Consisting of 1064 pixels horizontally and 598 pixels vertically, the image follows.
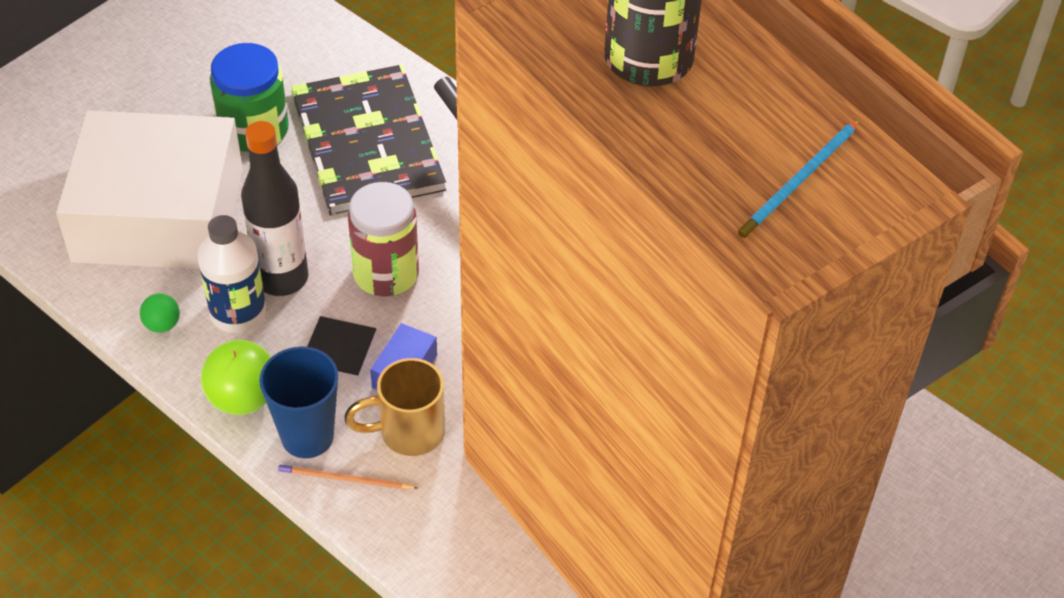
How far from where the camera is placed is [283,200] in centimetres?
178.7

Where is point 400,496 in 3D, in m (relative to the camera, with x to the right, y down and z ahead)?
(-0.134, 0.201, 1.739)

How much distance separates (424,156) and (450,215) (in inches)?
3.40

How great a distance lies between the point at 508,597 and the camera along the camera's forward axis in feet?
5.478

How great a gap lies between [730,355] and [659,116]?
0.179 meters

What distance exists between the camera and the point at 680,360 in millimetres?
1245

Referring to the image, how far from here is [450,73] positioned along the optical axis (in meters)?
3.188

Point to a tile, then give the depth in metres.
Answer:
(342, 342), 1.855 metres

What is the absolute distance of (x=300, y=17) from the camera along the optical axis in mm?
2178

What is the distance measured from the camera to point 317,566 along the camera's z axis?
253.6 cm

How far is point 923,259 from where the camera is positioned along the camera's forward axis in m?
1.180

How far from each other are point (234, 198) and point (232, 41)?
0.889 feet

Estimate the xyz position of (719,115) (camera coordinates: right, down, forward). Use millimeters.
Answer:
(134, -131, 1219)

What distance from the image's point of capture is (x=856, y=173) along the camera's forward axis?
1.187m

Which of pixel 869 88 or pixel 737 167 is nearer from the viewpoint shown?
pixel 737 167

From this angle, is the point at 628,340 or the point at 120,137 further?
the point at 120,137

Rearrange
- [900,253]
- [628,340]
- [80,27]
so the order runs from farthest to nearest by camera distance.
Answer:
[80,27] > [628,340] > [900,253]

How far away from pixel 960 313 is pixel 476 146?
16.23 inches

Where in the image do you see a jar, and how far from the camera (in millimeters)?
(248, 89), 1948 millimeters
